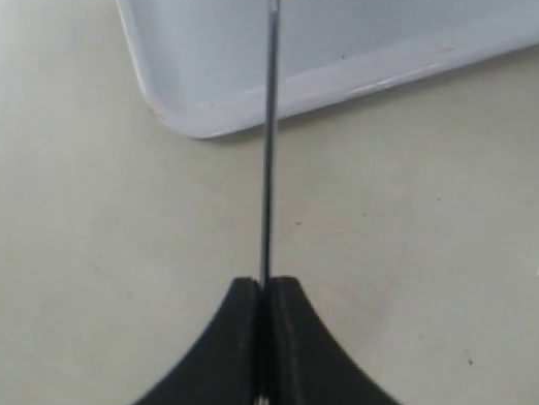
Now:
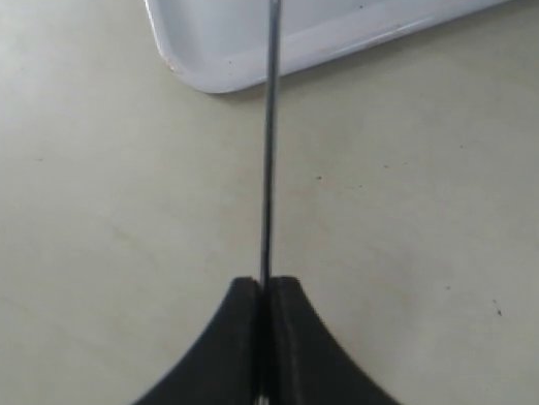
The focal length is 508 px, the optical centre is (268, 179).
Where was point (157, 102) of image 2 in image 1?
[139, 144]
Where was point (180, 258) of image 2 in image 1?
[160, 300]
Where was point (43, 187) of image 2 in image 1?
[24, 225]
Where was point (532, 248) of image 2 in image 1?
[502, 301]
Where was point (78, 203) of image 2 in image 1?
[60, 242]
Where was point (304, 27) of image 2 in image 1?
[286, 74]
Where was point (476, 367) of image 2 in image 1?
out of view
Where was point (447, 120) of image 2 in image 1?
[425, 172]
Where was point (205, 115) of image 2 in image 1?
[188, 158]
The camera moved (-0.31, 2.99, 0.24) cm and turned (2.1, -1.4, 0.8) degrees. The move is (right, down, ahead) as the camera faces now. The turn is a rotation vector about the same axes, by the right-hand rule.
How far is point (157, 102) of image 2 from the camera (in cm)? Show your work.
Match in image 1: (139, 144)
Lens distortion: small
Corrected for the turn = (139, 144) rotated by (-2.1, 1.4, -0.8) degrees = (152, 165)
Disparity in y = 165 − 102 = 63 px
Pixels from centre = 165 − 179 = -14 px
Depth = (focal length × move down − pixels from centre × move ahead) / disparity = (508 × 2.99 − (-14) × 0.24) / 63 = (1518.92 − (-3.36)) / 63 = 1522.28 / 63 = 24.2 cm
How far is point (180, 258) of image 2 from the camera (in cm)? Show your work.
Match in image 1: (160, 300)
Lens distortion: small
Corrected for the turn = (160, 300) rotated by (-2.1, 1.4, -0.8) degrees = (174, 321)
Disparity in y = 321 − 258 = 63 px
Pixels from centre = 321 − 179 = 142 px
Depth = (focal length × move down − pixels from centre × move ahead) / disparity = (508 × 2.99 − 142 × 0.24) / 63 = (1518.92 − 34.08) / 63 = 1484.84 / 63 = 23.6 cm
